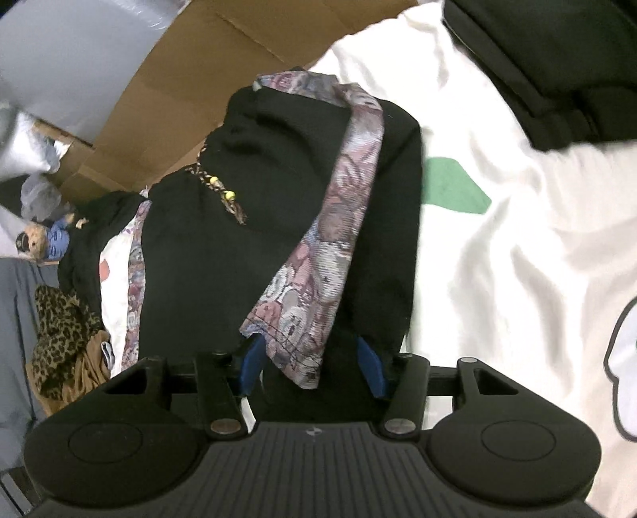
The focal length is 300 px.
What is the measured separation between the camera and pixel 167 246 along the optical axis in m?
0.391

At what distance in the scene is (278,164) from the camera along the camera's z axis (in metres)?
0.293

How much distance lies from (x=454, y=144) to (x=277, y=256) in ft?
0.561

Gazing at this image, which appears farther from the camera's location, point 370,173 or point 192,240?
point 192,240

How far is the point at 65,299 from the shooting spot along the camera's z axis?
0.529m

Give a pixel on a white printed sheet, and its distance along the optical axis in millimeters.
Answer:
(517, 222), 145 millimeters

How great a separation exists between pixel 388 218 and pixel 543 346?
0.127 metres

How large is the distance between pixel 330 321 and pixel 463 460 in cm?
13.1

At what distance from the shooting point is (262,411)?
0.683 ft

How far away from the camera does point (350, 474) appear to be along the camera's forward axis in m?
0.043

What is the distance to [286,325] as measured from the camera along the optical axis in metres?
0.202

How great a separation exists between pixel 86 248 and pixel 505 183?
82.1cm

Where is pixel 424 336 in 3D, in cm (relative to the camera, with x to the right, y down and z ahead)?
(6.5, 3.9, 16.4)

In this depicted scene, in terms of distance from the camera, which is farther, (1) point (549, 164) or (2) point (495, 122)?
(2) point (495, 122)

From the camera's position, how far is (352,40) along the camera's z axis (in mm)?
281

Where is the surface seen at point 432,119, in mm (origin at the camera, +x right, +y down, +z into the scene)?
(90, -115, 192)

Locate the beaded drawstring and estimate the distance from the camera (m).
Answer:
[223, 195], 0.340 m

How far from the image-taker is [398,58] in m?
0.237

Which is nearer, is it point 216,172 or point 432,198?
point 432,198
